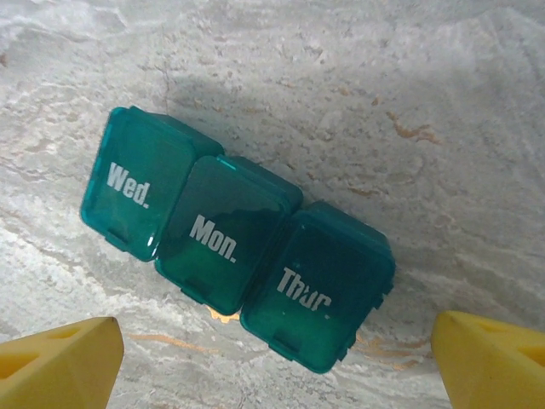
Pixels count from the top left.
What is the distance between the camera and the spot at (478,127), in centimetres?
8.7 cm

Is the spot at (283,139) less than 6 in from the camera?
yes

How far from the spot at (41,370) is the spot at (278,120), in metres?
0.083 m

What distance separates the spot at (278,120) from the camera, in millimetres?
102 mm

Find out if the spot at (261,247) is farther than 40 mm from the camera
yes

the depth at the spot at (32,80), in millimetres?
124 mm

